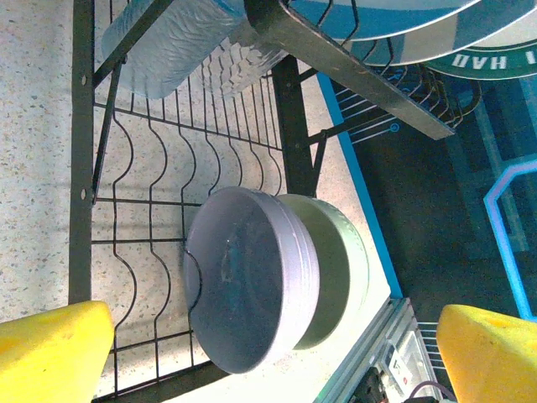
Is it the plate at column 442, row 38 or the dish rack at column 137, row 199 that is closer to the gripper's fingertips? plate
In the picture, would the green bowl at column 344, row 266 be moved right or left to get to the dish rack at column 137, row 199? left
Tell me whether the green bowl at column 344, row 266 has to head closer to the camera or farther from the camera to reach the plate at column 442, row 38. closer
As seen in the frame, should the green bowl at column 344, row 266 be carried up or down to reach the plate at column 442, row 38? up
